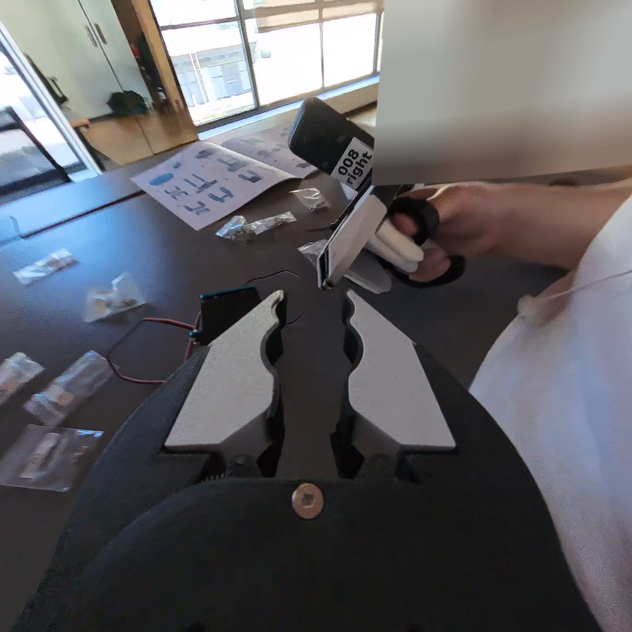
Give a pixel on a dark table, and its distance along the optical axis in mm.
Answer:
[102, 246], 373 mm

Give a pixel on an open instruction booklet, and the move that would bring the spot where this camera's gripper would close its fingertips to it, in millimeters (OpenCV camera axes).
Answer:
[219, 181], offset (-169, -221, 312)

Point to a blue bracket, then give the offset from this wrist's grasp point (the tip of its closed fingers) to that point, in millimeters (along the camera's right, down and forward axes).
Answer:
(225,314), offset (-65, 14, 40)

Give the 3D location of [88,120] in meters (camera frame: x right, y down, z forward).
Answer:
(-2.027, -1.742, 2.365)

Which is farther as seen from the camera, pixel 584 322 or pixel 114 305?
pixel 114 305

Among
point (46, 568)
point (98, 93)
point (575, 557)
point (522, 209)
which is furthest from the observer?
point (98, 93)

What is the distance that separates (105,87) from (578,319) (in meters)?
3.534

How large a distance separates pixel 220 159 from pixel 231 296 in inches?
17.37

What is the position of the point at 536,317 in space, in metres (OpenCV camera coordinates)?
(0.145, 0.001, 0.174)

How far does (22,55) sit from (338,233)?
10.540 ft

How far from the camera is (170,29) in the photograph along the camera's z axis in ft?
8.541

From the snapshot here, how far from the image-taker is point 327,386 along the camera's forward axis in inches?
8.41

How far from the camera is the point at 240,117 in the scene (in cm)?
342.8

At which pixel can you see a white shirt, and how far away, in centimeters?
[547,410], 12.8 centimeters

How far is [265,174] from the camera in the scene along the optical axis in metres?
0.454

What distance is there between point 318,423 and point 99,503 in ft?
0.508

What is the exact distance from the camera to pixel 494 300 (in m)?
0.256

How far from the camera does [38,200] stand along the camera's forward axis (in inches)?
19.33

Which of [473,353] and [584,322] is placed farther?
[473,353]

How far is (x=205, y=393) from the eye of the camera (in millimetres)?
77

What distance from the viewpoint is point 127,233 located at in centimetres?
39.1
